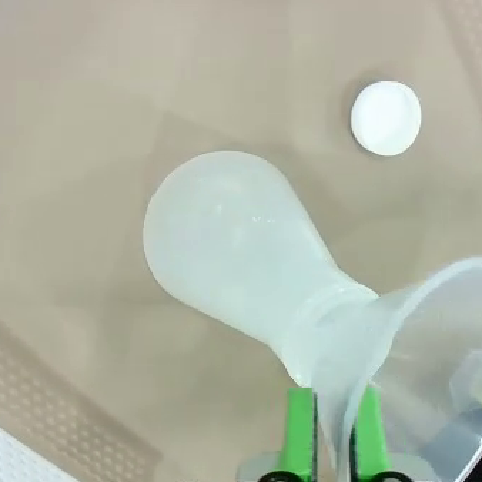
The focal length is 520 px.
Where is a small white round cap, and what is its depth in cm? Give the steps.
Location: (384, 117)
Endpoints: (385, 81), (385, 156)
Apparent span = 156 - 81 = 75 px
Physical span ≈ 5.4 cm
Depth = focal length * physical span / apparent span = 520 * 5.4 / 75 = 37.4 cm
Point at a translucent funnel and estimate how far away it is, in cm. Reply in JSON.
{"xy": [455, 357], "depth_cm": 18.1}
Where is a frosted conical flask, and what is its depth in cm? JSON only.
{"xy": [230, 241], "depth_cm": 24.8}
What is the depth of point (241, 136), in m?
0.32
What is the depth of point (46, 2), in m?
0.23
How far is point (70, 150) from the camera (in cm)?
27.1
